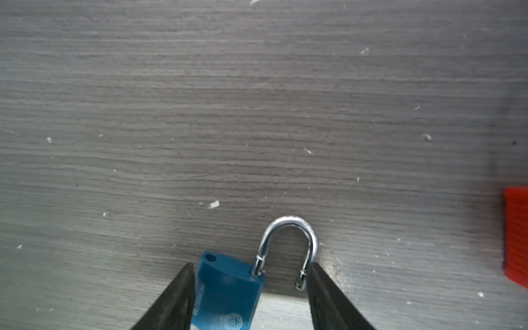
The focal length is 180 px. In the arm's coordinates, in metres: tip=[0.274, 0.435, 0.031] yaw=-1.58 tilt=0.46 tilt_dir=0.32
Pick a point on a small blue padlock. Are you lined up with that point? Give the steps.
Small blue padlock: at (230, 281)
Where the gripper would land: (252, 262)
Gap right in the picture ≈ -0.010 m
Gap up in the picture ≈ -0.004 m
Picture right, in the arm's axes = (cos(yaw), sin(yaw)) = (cos(-1.58), sin(-1.58)) = (-0.009, -1.000)
Picture up, in the arm's axes = (-sin(yaw), cos(yaw)) = (1.000, -0.009)
Move = gap right * picture right + gap up * picture up = -0.010 * (-0.009, -1.000) + (-0.004) * (1.000, -0.009) = (-0.004, 0.010) m
Goal = tip + move = (0.274, 0.435) + (-0.004, 0.010) = (0.270, 0.445) m
Distance to move = sqrt((-0.004)^2 + 0.010^2) = 0.011 m
Lined up (within 0.02 m)? 0.011 < 0.02, so yes
